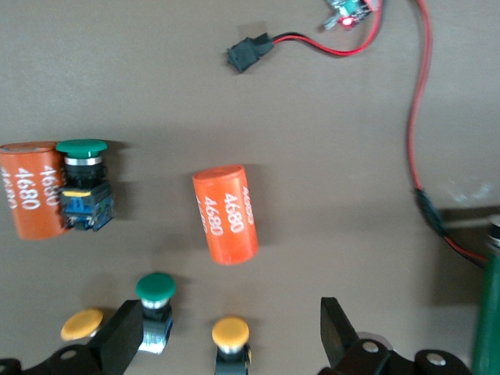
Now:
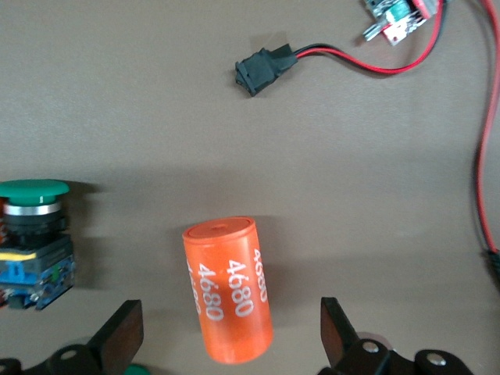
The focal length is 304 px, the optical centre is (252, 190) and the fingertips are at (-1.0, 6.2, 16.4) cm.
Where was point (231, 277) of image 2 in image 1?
[227, 205]
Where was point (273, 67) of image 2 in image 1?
[255, 52]
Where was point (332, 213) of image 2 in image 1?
[302, 162]
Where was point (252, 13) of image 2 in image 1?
[239, 7]
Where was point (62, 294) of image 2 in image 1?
[107, 223]
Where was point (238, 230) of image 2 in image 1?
[231, 173]
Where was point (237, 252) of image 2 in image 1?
[231, 188]
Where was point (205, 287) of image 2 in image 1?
[209, 212]
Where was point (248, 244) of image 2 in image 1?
[238, 183]
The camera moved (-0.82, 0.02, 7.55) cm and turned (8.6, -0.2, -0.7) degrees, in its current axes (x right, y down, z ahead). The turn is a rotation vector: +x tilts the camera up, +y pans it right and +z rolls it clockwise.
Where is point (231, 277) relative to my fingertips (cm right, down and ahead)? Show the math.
In image 1: (227, 205)
Lens distortion: small
Corrected for the turn = (227, 205) rotated by (-8.6, 0.2, 0.7) degrees = (227, 251)
Parallax in y = 251 - 277 = -26 px
Pixels from centre = 251 - 190 = 61 px
Depth = (focal length * move down - pixels from centre * move ahead) / parallax = (304 * 0.02 - 61 * 7.55) / (-26) = (6.08 - 460.55) / (-26) = -454.47 / (-26) = 17.5 cm
Right of the camera = (x - centre x) * depth / focal length = (231 - 252) * 17.5 / 304 = -1.2 cm
Down from the camera = (y - centre y) * depth / focal length = (277 - 190) * 17.5 / 304 = 5.0 cm
From the fingertips = (right, down, depth) - fingertips = (-1.2, 5.0, 17.5) - (-1.0, 6.2, 16.4) = (-0.2, -1.2, 1.1) cm
Would the fingertips close on that exact spot? maybe
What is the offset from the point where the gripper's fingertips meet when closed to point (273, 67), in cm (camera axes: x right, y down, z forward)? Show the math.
In image 1: (255, 52)
Lens distortion: small
Corrected for the turn = (255, 52) rotated by (-8.6, 0.2, 0.7) degrees = (257, 104)
Parallax in y = 104 - 67 = 37 px
Pixels from centre = 104 - 190 = -86 px
Depth = (focal length * move down - pixels from centre * move ahead) / parallax = (304 * 0.02 - (-86) * 7.55) / 37 = (6.08 - (-649.3)) / 37 = 655.38 / 37 = 17.7 cm
Right of the camera = (x - centre x) * depth / focal length = (273 - 252) * 17.7 / 304 = 1.2 cm
Down from the camera = (y - centre y) * depth / focal length = (67 - 190) * 17.7 / 304 = -7.2 cm
From the fingertips = (right, down, depth) - fingertips = (1.2, -7.2, 17.7) - (-1.0, 6.2, 16.4) = (2.2, -13.4, 1.3) cm
Would the fingertips close on that exact spot? no
